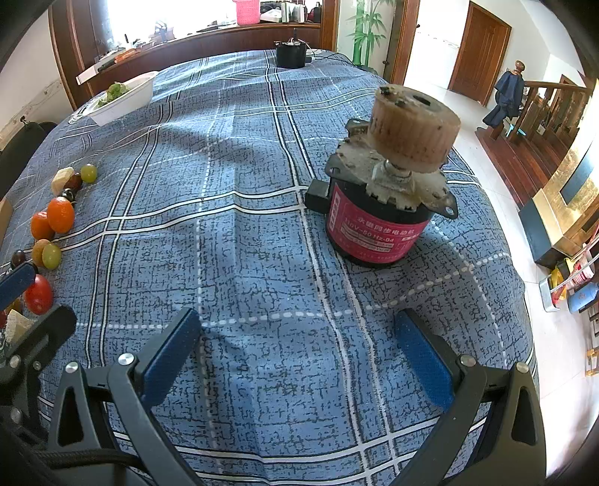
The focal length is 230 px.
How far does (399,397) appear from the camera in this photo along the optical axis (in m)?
0.084

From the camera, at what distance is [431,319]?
0.095 metres

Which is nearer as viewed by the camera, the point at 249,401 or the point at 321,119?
the point at 249,401

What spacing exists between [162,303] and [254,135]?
0.159 metres

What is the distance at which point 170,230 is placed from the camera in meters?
0.138

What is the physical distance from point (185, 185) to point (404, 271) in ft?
0.537

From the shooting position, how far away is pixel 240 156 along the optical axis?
173 mm

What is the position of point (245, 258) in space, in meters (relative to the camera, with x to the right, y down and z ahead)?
(-0.028, 0.006, 0.126)

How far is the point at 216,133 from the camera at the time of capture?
0.190 m

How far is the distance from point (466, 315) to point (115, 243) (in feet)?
0.732

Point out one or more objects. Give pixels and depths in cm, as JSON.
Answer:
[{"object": "motor", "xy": [386, 202], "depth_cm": 8.3}]

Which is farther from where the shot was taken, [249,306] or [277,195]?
[277,195]

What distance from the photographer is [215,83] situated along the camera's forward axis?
279 millimetres

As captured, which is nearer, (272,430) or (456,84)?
(272,430)

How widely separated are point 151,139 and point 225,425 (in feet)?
0.903

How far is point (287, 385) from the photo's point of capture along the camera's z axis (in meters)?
0.088

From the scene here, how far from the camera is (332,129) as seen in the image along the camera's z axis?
0.201m

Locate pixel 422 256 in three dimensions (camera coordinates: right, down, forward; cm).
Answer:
(7.2, 0.5, 11.8)
